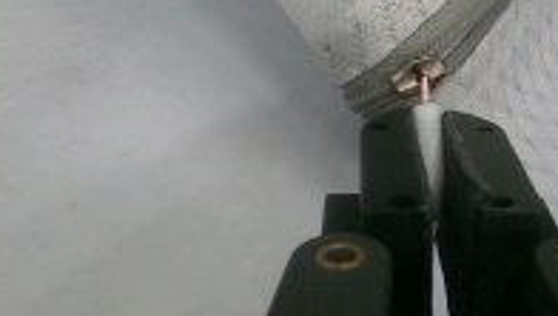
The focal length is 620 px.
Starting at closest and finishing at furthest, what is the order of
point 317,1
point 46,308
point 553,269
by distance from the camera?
point 553,269 → point 46,308 → point 317,1

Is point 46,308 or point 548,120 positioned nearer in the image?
point 46,308

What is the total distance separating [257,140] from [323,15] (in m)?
0.030

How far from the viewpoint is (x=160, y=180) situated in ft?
0.406

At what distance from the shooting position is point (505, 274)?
77 mm

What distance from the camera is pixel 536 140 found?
0.139 metres

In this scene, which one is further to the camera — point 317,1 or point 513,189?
point 317,1

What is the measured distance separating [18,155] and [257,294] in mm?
50

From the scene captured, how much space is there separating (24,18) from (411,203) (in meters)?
0.087

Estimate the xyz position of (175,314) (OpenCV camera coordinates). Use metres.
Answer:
(-0.018, 0.028, 0.115)

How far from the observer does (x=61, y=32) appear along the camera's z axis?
0.427 feet

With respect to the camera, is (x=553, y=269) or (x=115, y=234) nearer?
(x=553, y=269)

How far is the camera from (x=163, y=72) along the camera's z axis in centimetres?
13.2

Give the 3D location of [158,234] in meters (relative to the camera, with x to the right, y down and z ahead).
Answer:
(-0.022, 0.014, 0.120)

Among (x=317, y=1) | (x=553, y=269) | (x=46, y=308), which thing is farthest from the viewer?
(x=317, y=1)

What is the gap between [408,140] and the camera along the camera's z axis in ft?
0.336

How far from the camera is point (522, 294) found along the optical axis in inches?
3.04

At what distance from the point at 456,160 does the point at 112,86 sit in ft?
0.232

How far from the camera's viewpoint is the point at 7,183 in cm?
11.7

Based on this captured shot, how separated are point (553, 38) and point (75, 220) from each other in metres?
0.120

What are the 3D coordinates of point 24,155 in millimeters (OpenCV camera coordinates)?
(-45, 0, 120)

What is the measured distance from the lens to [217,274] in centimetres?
11.9

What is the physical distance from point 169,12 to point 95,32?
1.6 cm
